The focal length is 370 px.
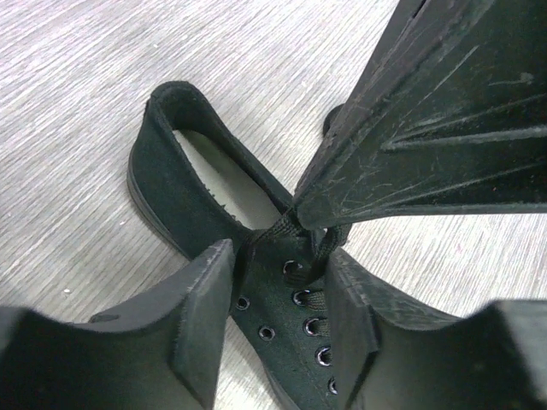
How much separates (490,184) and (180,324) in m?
0.087

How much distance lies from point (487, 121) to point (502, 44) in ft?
0.057

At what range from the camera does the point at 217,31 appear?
268 millimetres

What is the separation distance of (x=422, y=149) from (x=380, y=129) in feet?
0.045

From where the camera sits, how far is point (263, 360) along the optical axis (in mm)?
188

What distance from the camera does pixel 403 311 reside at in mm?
79

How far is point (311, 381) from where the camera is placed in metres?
0.182

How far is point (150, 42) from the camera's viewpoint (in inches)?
9.77

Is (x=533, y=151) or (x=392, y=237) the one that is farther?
(x=392, y=237)

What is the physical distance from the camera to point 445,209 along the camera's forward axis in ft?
0.331

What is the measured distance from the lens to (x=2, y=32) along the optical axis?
8.57 inches

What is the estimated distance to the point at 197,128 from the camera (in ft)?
0.649

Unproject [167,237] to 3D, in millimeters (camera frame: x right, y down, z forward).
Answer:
(-55, 17, 195)

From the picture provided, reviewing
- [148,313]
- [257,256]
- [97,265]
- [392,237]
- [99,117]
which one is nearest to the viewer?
[148,313]

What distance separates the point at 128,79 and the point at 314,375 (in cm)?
20.6

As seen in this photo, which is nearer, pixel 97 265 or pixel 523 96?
pixel 523 96

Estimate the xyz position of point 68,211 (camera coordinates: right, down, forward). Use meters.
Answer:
(-0.112, 0.004, 0.205)
